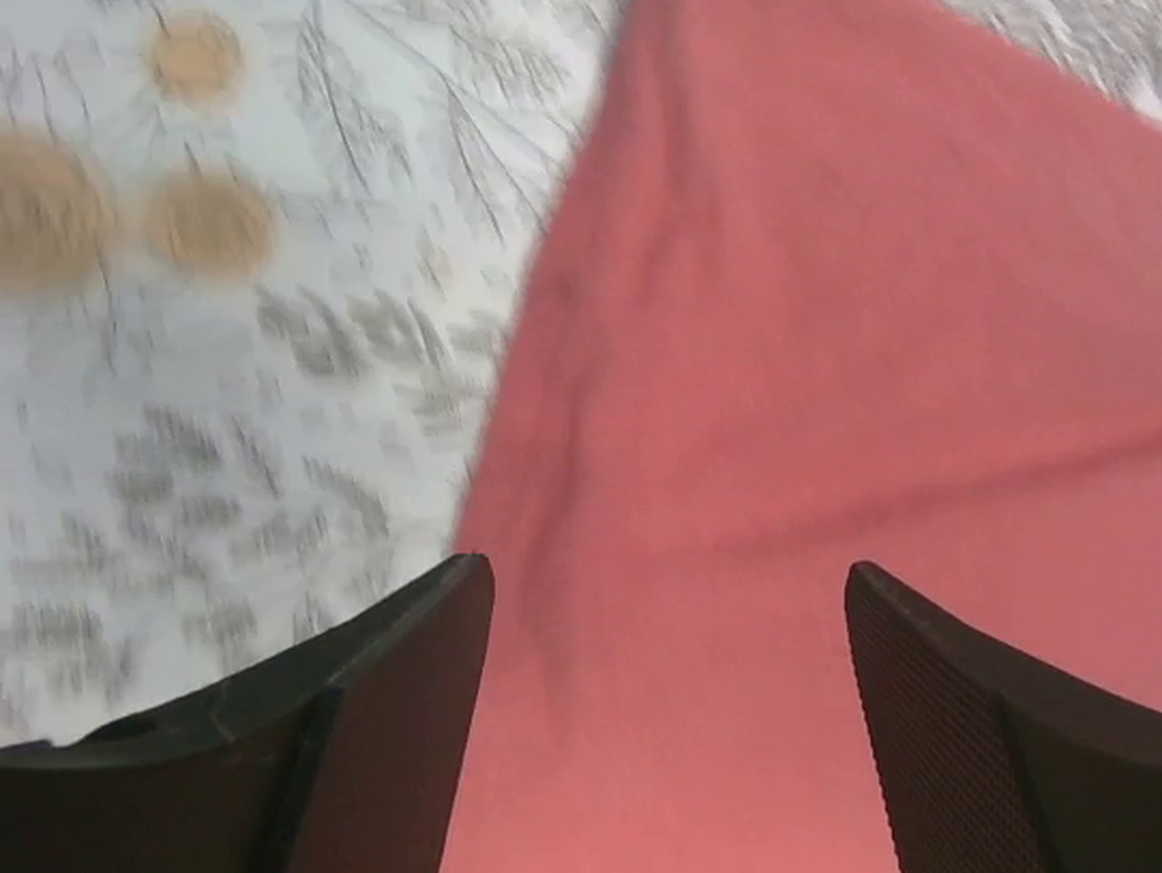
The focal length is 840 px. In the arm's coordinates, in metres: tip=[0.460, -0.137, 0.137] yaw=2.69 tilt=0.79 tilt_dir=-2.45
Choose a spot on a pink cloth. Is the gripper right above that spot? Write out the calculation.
Pink cloth: at (884, 297)
Going straight down, the gripper lands at: (521, 475)
Error right in the image ≈ 0.123 m
Error up in the image ≈ 0.054 m
Image right, in the arm's axes = (cos(yaw), sin(yaw)) = (cos(2.69), sin(2.69)) = (-0.900, 0.436)
Image up, in the arm's axes = (-sin(yaw), cos(yaw)) = (-0.436, -0.900)
Move = error right * image right + error up * image up = 0.123 * (-0.900, 0.436) + 0.054 * (-0.436, -0.900) = (-0.134, 0.005) m
Target = tip + move = (0.460, -0.137) + (-0.134, 0.005) = (0.326, -0.132) m
Distance to move = sqrt((-0.134)^2 + 0.005^2) = 0.134 m
Lined up (within 0.02 m)? 0.134 >= 0.02, so no
